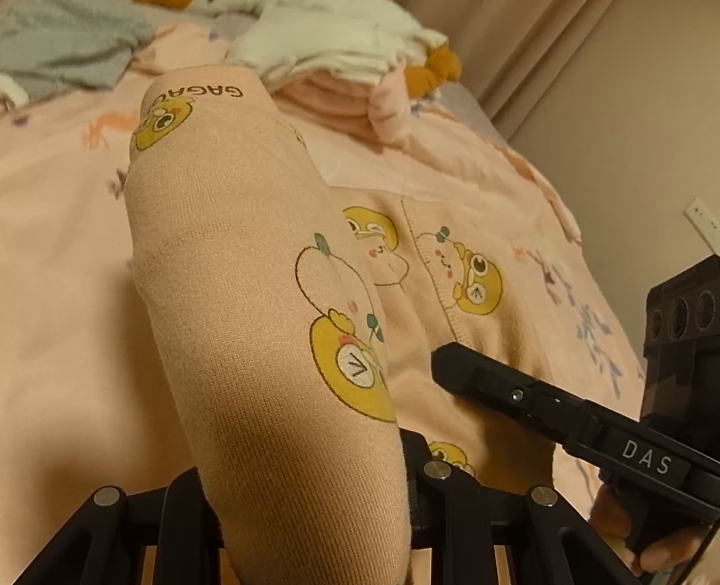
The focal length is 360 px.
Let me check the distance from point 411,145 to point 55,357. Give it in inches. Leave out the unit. 23.1
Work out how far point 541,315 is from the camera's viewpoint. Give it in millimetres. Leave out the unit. 465
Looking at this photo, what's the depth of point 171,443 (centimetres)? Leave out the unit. 14.4
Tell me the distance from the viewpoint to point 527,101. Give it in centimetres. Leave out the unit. 139.8
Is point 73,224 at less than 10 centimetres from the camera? No
